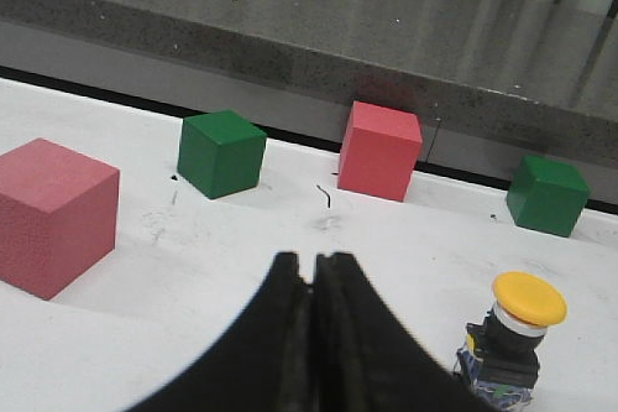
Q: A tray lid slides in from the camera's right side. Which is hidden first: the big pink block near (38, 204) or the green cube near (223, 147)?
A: The green cube.
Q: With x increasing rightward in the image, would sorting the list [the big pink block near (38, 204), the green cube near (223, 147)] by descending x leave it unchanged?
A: No.
